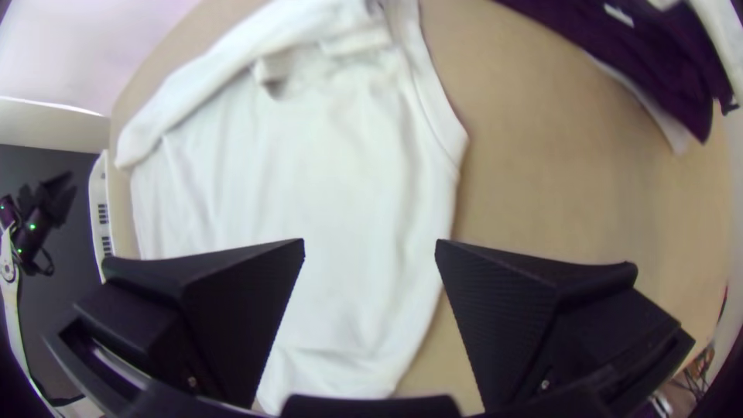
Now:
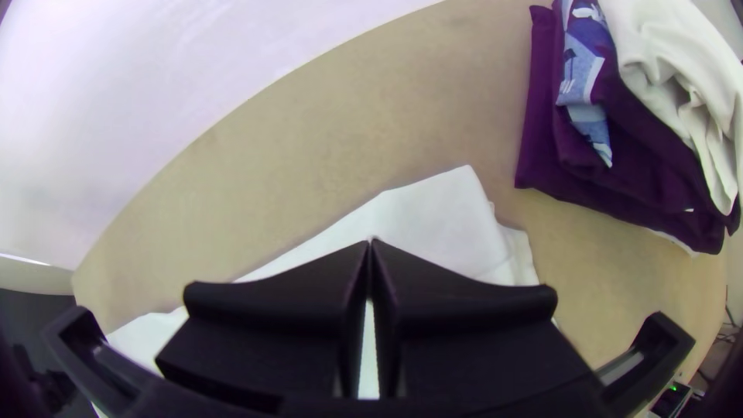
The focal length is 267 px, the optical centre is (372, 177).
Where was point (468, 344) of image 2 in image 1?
on the gripper
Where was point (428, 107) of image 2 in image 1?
out of view
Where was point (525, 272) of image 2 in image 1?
[412, 28]
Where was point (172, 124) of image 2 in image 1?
out of view
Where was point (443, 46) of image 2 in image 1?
out of view
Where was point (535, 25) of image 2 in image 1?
out of view
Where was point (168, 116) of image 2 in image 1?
out of view
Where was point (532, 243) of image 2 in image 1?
[426, 13]
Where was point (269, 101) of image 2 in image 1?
out of view
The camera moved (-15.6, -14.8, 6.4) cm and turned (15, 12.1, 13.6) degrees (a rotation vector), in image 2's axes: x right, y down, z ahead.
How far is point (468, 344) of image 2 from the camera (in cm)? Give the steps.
Match in image 1: it moves with the camera, so can't triangulate
Depth by eye ~ 3.6 cm
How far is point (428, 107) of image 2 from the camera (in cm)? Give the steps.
Match in image 1: out of view, so can't triangulate
Depth by eye ~ 22.0 cm
